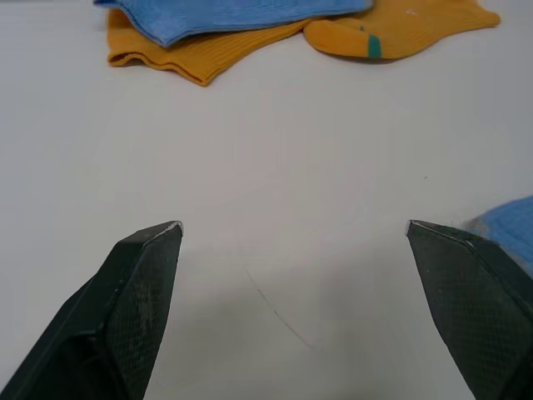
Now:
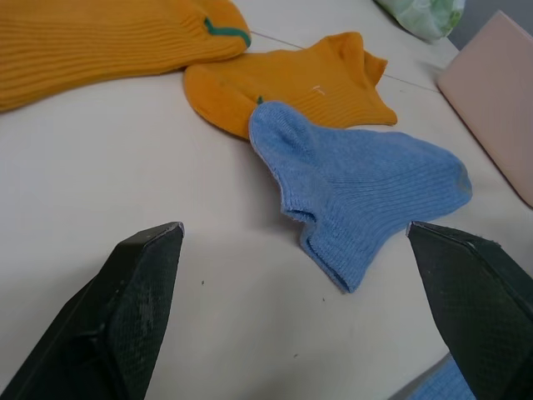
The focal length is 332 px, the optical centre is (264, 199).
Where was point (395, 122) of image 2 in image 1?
[497, 22]
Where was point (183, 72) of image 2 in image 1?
[302, 31]
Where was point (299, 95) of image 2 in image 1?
[394, 20]
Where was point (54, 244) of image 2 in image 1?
[260, 127]
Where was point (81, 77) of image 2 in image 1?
[245, 45]
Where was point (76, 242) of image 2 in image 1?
[270, 125]
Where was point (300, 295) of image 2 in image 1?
[419, 146]
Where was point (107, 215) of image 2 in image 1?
[282, 112]
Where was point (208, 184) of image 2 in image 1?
[337, 90]
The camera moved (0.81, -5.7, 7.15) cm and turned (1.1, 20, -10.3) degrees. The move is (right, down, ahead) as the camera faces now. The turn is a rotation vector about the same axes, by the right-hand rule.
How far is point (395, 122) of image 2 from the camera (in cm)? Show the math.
In image 1: (497, 22)
Lens distortion: small
Without the rotation = (497, 22) rotated by (-1.1, -20, 10.3) degrees = (374, 85)
Shift in y = 85 - 122 = -37 px
Pixels from centre = 85 - 199 = -114 px
Depth = (focal length · move down - pixels from centre · move ahead) / shift = (332 · (-5.7) - (-114) · 7.15) / (-37) = (-1892.4 - (-815.1)) / (-37) = -1077.3 / (-37) = 29.1 cm
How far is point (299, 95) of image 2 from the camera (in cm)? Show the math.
In image 1: (394, 20)
Lens distortion: small
Without the rotation = (394, 20) rotated by (-1.1, -20, 10.3) degrees = (298, 56)
Shift in y = 56 - 95 = -39 px
Pixels from centre = 56 - 199 = -143 px
Depth = (focal length · move down - pixels from centre · move ahead) / shift = (332 · (-5.7) - (-143) · 7.15) / (-39) = (-1892.4 - (-1022.45)) / (-39) = -869.95 / (-39) = 22.3 cm
